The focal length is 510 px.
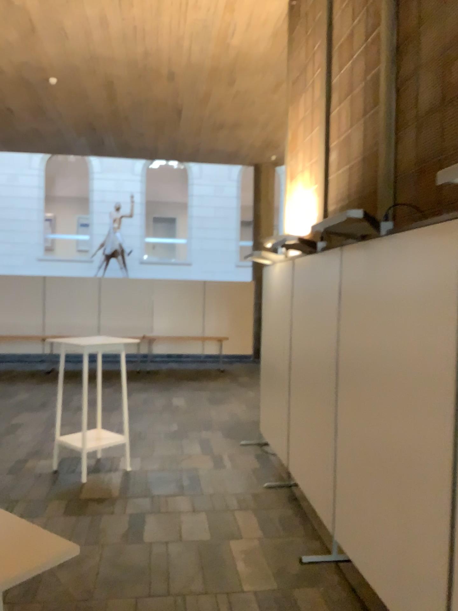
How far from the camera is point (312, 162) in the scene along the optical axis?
4.64 meters

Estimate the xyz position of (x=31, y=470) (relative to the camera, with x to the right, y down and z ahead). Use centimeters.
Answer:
(-169, 147, 440)

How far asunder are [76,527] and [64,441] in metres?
1.22

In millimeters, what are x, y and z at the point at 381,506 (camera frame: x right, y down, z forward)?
(749, 1010, 2504)

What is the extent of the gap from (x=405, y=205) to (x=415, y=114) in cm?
49

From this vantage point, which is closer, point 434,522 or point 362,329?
point 434,522

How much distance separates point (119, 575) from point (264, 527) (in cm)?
106

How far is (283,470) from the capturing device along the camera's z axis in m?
4.53

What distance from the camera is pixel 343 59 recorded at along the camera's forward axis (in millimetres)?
3828

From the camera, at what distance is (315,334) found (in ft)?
11.9

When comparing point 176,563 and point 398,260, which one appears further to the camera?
point 176,563

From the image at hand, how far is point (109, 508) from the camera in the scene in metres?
3.78

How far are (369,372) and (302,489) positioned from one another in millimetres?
1642

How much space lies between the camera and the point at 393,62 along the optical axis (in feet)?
10.0

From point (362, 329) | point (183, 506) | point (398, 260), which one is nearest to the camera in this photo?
point (398, 260)

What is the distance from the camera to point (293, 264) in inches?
169

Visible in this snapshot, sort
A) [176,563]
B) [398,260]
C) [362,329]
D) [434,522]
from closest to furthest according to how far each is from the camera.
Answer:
[434,522] → [398,260] → [362,329] → [176,563]

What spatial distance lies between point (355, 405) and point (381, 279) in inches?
29.4

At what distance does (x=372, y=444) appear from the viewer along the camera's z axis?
2.63m

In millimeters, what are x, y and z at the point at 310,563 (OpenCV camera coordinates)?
(490, 1579, 3066)

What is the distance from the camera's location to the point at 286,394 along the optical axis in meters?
4.41

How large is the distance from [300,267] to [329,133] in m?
1.11
